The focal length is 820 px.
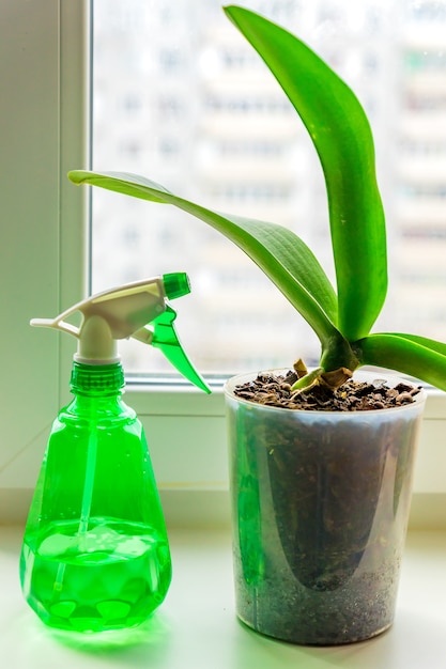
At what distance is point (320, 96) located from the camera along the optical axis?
1.64ft

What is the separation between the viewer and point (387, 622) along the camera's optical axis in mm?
562

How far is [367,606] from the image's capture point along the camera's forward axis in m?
0.54

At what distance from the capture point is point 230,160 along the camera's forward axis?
2.44ft

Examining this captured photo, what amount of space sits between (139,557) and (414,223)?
40cm

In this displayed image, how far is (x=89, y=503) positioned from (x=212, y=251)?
283mm

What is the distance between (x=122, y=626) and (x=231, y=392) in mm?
171

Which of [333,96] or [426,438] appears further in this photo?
[426,438]

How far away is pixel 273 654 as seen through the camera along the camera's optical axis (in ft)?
1.74

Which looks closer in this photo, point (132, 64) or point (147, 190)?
point (147, 190)

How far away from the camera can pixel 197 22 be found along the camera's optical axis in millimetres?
727

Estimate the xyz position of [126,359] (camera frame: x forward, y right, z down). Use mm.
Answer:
(763, -89, 23)

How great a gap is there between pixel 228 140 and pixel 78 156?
0.45 ft

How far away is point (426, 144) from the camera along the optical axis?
0.75m

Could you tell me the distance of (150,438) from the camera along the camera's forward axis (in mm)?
730

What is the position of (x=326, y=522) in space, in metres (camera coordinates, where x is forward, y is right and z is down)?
(0.51, 0.06, 0.12)

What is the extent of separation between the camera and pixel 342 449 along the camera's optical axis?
1.65ft

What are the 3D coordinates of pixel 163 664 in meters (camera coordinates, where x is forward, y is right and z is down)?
(0.52, -0.04, 0.21)

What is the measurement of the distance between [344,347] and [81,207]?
283 millimetres

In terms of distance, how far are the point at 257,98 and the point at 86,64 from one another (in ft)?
0.50
